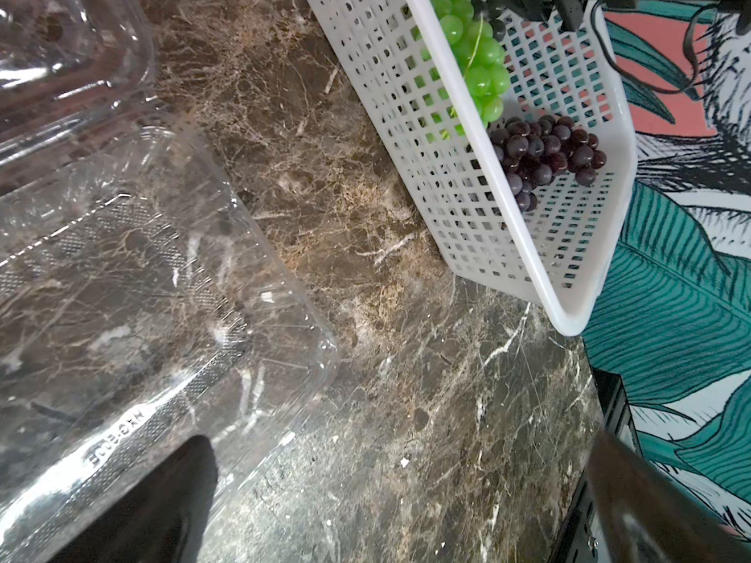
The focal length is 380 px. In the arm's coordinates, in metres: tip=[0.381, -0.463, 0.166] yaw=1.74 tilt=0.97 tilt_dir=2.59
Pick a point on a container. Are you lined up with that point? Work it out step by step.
Container: pixel (90, 319)
Spot straight below the gripper: (205, 387)
Offset right in the image ≈ -0.049 m
Offset up in the image ≈ 0.032 m
Image right, in the arm's axes = (cos(yaw), sin(yaw)) = (cos(1.74), sin(1.74)) = (-0.168, 0.986)
Image up, in the arm's axes = (-sin(yaw), cos(yaw)) = (-0.986, -0.168)
Move = offset right * image right + offset up * image up = -0.049 * (-0.168, 0.986) + 0.032 * (-0.986, -0.168) = (-0.023, -0.054) m
New position = tip + move = (0.381, -0.463) + (-0.023, -0.054) = (0.358, -0.517) m
Distance to move = sqrt((-0.023)^2 + (-0.054)^2) = 0.059 m
Lined up (within 0.02 m)? 0.059 >= 0.02, so no
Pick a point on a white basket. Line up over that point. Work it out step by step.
White basket: pixel (573, 82)
Spot straight below the gripper: (205, 387)
Offset right in the image ≈ 0.297 m
Offset up in the image ≈ 0.250 m
Image right, in the arm's axes = (cos(yaw), sin(yaw)) = (cos(1.74), sin(1.74)) = (-0.168, 0.986)
Image up, in the arm's axes = (-sin(yaw), cos(yaw)) = (-0.986, -0.168)
Move = offset right * image right + offset up * image up = 0.297 * (-0.168, 0.986) + 0.250 * (-0.986, -0.168) = (-0.296, 0.251) m
New position = tip + move = (0.381, -0.463) + (-0.296, 0.251) = (0.085, -0.212) m
Distance to move = sqrt((-0.296)^2 + 0.251^2) = 0.388 m
Already lined up (within 0.02 m)? 0.388 >= 0.02, so no
